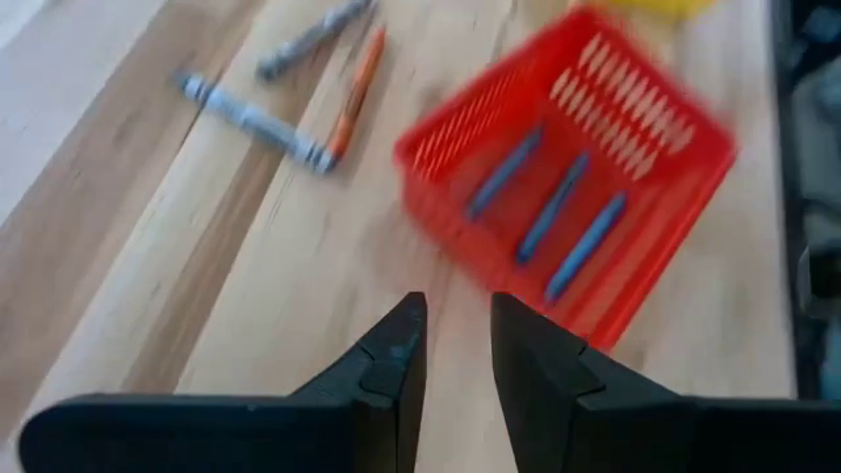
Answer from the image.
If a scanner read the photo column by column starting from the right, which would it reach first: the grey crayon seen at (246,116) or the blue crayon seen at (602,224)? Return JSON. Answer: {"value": "the blue crayon"}
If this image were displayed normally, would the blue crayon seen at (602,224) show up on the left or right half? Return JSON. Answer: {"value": "right"}
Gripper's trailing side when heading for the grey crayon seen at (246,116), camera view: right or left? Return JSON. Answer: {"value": "right"}
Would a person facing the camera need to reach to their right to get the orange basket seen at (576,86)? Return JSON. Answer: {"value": "no"}
